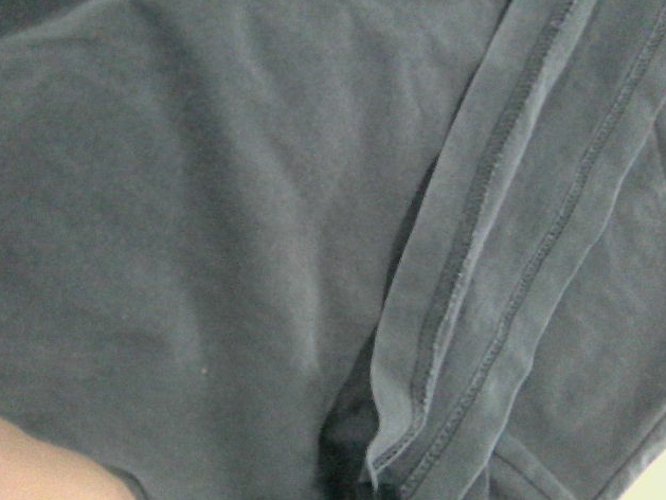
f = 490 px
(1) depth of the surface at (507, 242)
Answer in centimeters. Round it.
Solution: Looks like 19cm.
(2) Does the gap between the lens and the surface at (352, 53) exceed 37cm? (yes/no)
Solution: No
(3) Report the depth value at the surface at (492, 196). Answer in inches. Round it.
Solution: Its depth is about 7in.
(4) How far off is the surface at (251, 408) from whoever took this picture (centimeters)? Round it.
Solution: Its depth is about 16cm.
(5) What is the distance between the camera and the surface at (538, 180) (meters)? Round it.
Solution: Around 0.19m.
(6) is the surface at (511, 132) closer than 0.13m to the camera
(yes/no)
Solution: No
